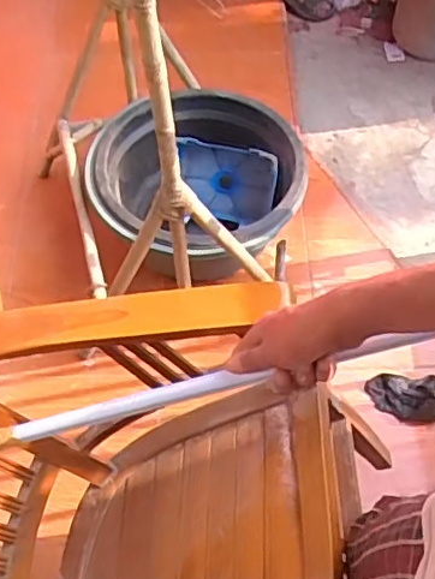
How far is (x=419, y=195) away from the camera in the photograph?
6.877ft

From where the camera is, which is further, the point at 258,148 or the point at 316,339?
the point at 258,148

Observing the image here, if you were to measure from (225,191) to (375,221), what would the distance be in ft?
1.542

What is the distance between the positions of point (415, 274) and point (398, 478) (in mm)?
1241

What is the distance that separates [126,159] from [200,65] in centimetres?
64.2

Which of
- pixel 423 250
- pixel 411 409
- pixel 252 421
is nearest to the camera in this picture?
pixel 252 421

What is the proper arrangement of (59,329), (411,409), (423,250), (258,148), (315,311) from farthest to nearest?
(423,250) > (258,148) > (411,409) > (59,329) > (315,311)

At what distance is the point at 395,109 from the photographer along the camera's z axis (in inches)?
94.72

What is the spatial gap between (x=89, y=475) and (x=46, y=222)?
1248 mm

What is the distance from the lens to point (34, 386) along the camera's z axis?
1.702 m

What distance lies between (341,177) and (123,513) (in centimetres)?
142.9

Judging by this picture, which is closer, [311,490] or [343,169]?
[311,490]

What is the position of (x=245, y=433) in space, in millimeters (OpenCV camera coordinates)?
(45, 228, 1056)

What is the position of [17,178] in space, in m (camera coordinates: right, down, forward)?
(-0.649, -0.358, 2.249)

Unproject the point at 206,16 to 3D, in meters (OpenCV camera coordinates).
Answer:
(-0.037, -0.924, 2.375)

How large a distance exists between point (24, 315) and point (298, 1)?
2.226 m

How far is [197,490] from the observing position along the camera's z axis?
1045mm

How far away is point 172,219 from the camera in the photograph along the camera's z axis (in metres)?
1.365

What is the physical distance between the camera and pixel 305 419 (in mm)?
1032

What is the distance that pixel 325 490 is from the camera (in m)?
0.996

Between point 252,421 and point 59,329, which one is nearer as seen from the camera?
point 59,329

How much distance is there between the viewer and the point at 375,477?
1.572 metres

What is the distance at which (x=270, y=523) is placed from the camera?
95.2 centimetres
